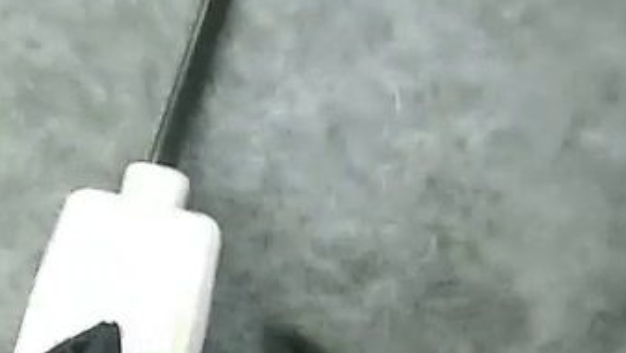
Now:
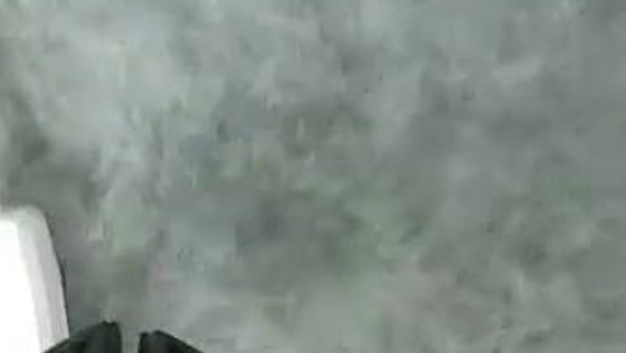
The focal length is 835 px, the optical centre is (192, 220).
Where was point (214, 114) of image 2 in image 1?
[623, 294]
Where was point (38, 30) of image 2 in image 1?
[471, 177]
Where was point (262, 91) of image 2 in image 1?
out of view
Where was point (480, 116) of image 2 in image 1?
out of view
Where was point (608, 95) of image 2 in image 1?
out of view
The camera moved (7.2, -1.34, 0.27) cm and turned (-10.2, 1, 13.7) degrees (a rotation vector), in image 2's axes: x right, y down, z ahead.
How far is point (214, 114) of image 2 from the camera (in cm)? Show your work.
Match in image 1: (623, 294)
Lens distortion: small
Without the rotation = (623, 294) rotated by (10.2, -1, -13.7) degrees = (597, 43)
Disparity in x = 597 - 214 = 383 px
Pixels from centre = 597 - 192 = 405 px
Depth = (focal length * move right - pixels from centre * move ahead) / disparity = (835 * 7.2 - 405 * 0.27) / 383 = (6012 - 109.35) / 383 = 5902.65 / 383 = 15.4 cm
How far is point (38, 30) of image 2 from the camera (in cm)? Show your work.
Match in image 1: (471, 177)
Lens distortion: small
Without the rotation = (471, 177) rotated by (10.2, -1, -13.7) degrees = (427, -39)
Disparity in x = 427 - 38 = 389 px
Pixels from centre = 427 - 192 = 235 px
Depth = (focal length * move right - pixels from centre * move ahead) / disparity = (835 * 7.2 - 235 * 0.27) / 389 = (6012 - 63.45) / 389 = 5948.55 / 389 = 15.3 cm
